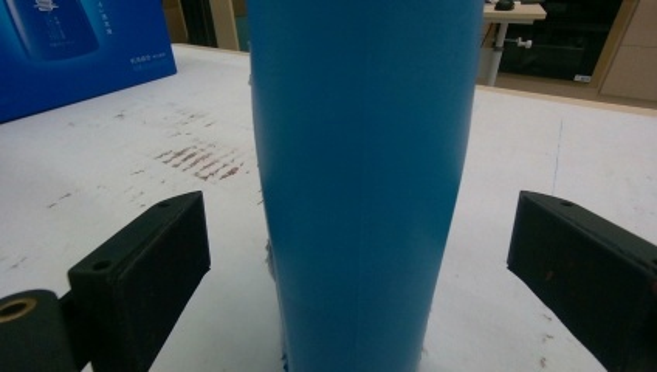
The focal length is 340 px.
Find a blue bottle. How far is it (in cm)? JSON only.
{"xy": [363, 65], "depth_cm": 4.9}
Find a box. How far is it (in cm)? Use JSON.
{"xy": [85, 48], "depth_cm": 36.0}
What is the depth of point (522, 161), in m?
0.24
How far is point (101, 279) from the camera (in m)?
0.06
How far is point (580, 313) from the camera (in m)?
0.07
